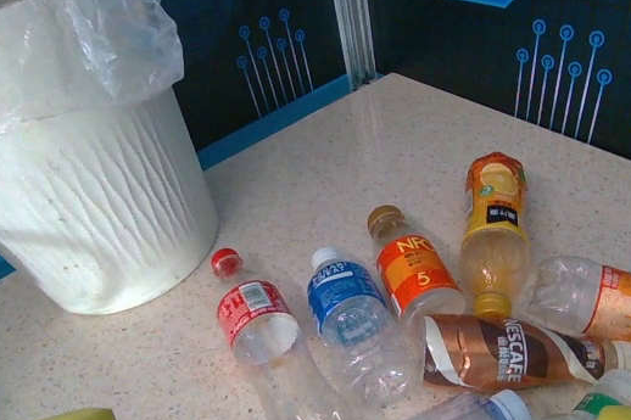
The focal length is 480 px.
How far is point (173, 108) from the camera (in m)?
0.45
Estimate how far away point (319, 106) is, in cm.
81.6
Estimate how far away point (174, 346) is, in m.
0.47
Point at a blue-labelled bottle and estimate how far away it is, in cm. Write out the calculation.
Location: (377, 365)
Edge pixels: (314, 277), (400, 396)
Apparent size = sqrt((400 - 314)^2 + (396 - 277)^2) = 147 px
Physical size: about 12.5 cm
Depth = focal length * physical size / apparent size = 480 * 12.5 / 147 = 40.8 cm
